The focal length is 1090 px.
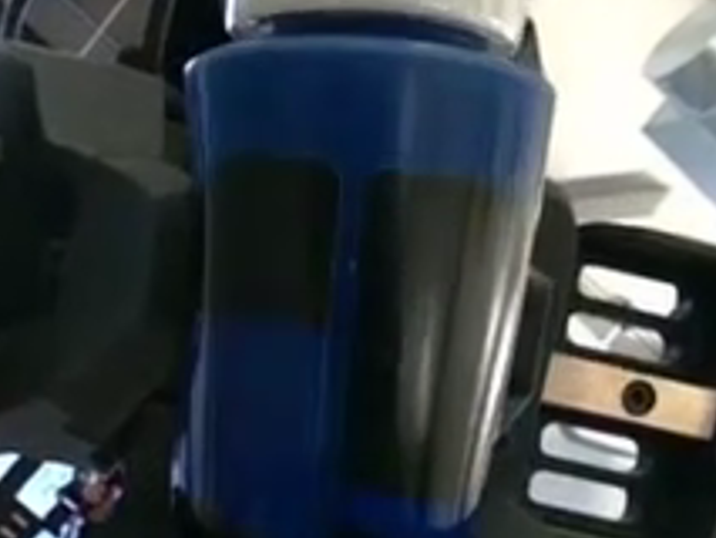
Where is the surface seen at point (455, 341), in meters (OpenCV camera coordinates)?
(0.007, 0.006, 0.087)

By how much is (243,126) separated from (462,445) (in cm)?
3.1

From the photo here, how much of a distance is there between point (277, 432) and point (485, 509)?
2.0cm

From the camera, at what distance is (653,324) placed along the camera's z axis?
20.6cm

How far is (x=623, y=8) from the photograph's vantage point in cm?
344.0

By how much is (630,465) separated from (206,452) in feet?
0.434

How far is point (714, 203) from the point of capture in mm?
3321

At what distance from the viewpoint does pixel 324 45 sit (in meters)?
0.085

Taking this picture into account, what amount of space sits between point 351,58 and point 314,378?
0.025 m

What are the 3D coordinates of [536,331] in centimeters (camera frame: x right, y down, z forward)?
(2.6, 1.0, 17.1)

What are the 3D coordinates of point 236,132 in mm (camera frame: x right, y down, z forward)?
(-10, -11, 87)

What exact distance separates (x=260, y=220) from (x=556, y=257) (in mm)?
98

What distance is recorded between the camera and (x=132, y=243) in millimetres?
106

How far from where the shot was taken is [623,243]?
0.195 meters

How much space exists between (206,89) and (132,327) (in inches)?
1.02

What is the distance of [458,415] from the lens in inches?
3.48

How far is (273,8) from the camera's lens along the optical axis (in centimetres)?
9.1

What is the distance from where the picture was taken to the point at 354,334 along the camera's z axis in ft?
0.279
